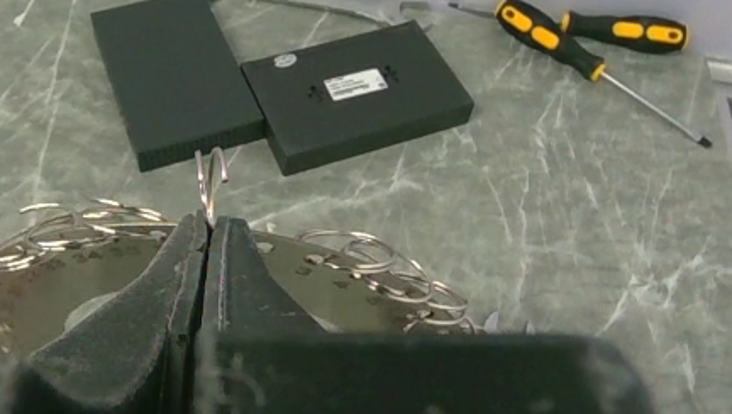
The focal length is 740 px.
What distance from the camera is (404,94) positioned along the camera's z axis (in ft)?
1.911

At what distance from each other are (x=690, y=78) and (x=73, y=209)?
0.521m

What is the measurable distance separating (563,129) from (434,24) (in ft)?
0.481

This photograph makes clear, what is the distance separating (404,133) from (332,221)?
0.306 feet

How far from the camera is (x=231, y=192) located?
0.539 m

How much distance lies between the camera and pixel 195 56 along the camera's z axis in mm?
574

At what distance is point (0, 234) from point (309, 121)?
9.42 inches

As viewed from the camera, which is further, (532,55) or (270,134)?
(532,55)

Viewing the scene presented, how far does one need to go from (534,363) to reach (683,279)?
0.561 m

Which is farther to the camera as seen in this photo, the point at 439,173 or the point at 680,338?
the point at 439,173

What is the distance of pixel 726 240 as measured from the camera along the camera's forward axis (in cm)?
57.8

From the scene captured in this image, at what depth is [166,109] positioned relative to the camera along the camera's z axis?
54.1cm

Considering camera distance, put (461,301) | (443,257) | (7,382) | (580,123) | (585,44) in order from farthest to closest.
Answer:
1. (585,44)
2. (580,123)
3. (443,257)
4. (461,301)
5. (7,382)

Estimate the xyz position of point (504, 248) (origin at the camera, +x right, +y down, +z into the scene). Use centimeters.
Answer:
(9.5, 2.8, 54.7)

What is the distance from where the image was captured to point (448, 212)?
557 millimetres

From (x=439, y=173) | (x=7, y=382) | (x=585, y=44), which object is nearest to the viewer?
(x=7, y=382)

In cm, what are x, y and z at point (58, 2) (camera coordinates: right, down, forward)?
(-27.9, -18.5, 62.2)

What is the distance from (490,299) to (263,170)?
18.5cm

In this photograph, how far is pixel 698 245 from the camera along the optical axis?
572 mm

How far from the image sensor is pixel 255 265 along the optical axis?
4.38 inches

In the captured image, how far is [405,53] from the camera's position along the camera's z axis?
1.990 feet

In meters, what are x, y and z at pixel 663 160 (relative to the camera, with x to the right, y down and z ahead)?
(0.227, -0.038, 0.612)

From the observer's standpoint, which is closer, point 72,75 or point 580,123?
point 72,75
